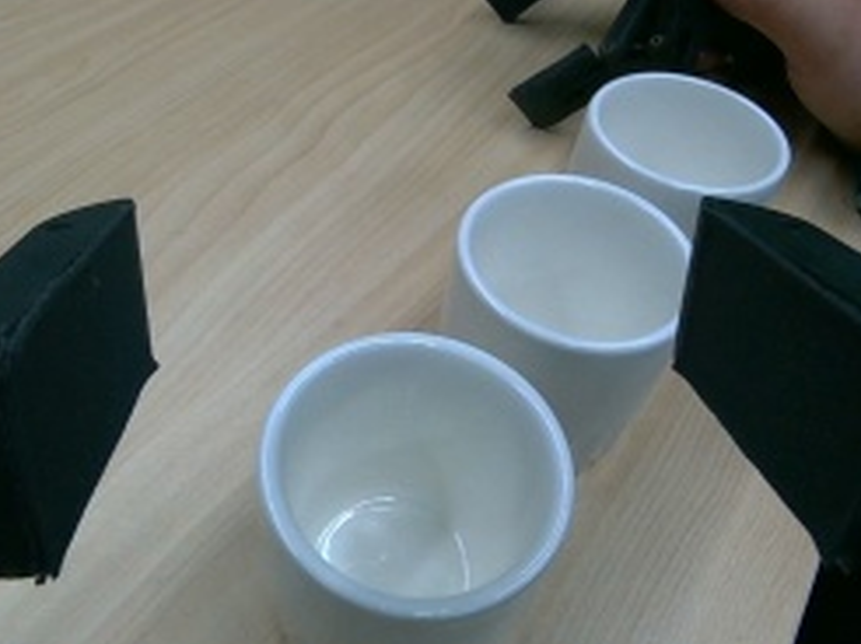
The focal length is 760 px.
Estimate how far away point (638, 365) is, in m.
0.181
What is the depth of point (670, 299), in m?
0.197
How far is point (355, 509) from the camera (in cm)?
20.9
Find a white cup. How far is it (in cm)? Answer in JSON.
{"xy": [414, 467], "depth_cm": 19.9}
